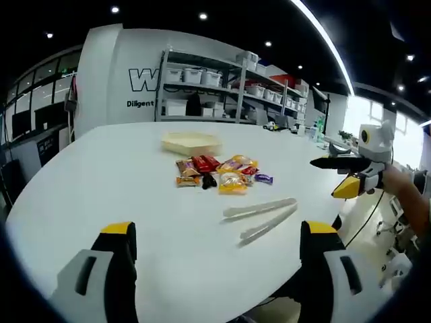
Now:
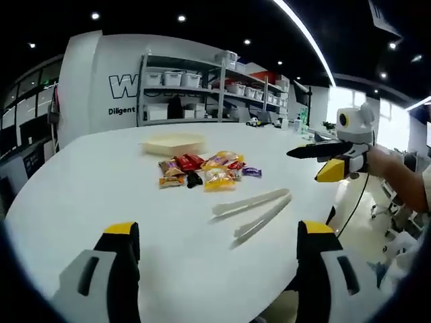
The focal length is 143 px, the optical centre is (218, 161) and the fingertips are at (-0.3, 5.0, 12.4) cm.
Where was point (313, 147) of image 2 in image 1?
[334, 159]
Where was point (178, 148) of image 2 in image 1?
[196, 149]
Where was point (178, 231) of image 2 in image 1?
[190, 228]
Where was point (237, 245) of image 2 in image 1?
[242, 247]
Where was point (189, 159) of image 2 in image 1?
[205, 161]
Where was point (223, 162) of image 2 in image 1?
[237, 166]
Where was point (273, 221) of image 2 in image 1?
[277, 227]
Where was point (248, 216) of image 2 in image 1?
[255, 220]
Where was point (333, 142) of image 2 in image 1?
[353, 157]
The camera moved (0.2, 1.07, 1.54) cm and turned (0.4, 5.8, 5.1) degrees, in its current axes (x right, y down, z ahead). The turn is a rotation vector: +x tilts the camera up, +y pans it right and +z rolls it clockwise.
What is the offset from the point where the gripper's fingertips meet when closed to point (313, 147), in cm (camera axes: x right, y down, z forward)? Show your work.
Match in image 1: (334, 159)
Lens distortion: too large to triangulate
Depth by eye ≈ 23.6 cm
Right of the camera ≈ 18.9 cm
Down from the camera ≈ -2.9 cm
Offset = (right, down, depth) − fingertips = (18.9, -2.9, 23.6) − (-0.3, 5.0, 12.4) = (19.2, -7.9, 11.2) cm
Between the fingers? no
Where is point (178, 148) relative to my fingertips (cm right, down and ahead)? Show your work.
Match in image 1: (196, 149)
Lens distortion: small
Corrected for the turn = (196, 149) rotated by (-0.4, -5.8, -5.1) degrees = (180, 152)
Parallax in y = 152 − 148 = 4 px, too small to triangulate
Depth by eye ≈ 35.5 cm
Right of the camera ≈ -10.1 cm
Down from the camera ≈ -3.4 cm
Offset = (right, down, depth) − fingertips = (-10.1, -3.4, 35.5) − (-0.3, 5.0, 12.4) = (-9.8, -8.4, 23.1) cm
Between the fingers? no
